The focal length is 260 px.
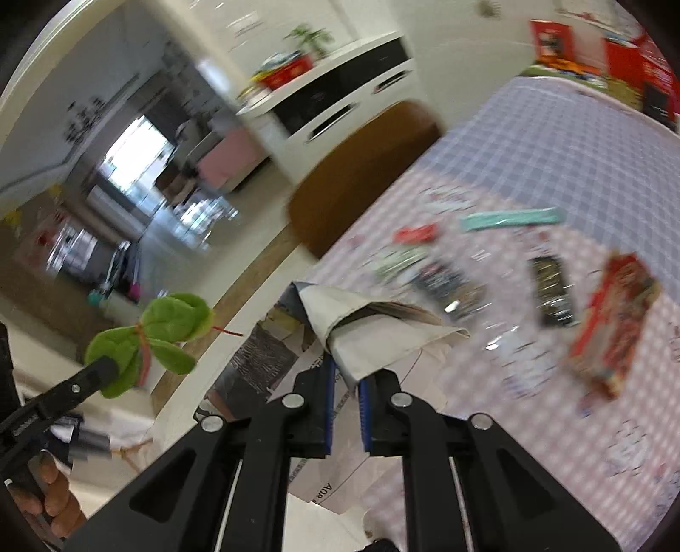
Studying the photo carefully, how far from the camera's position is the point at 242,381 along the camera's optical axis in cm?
12.0

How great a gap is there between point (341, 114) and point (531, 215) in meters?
0.992

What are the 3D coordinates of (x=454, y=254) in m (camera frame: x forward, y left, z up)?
(0.329, -0.150, 0.039)

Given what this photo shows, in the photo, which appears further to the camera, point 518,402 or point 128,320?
point 128,320

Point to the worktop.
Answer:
(552,140)

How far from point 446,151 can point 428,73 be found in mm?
1126

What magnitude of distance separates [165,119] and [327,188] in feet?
19.373

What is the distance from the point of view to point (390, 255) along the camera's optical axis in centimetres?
37.4

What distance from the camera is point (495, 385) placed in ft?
0.750

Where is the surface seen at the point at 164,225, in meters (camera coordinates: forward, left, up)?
(3.736, 3.117, 1.019)

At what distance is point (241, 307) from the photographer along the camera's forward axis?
1.596 meters

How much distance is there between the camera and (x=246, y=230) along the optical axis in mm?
2062

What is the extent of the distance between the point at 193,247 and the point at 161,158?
362.4cm

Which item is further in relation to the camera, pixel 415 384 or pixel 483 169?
pixel 483 169

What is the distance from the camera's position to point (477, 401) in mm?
229

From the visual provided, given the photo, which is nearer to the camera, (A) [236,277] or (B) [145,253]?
(A) [236,277]

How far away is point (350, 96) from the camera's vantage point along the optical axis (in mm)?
963

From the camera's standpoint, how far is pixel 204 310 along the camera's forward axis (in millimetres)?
171
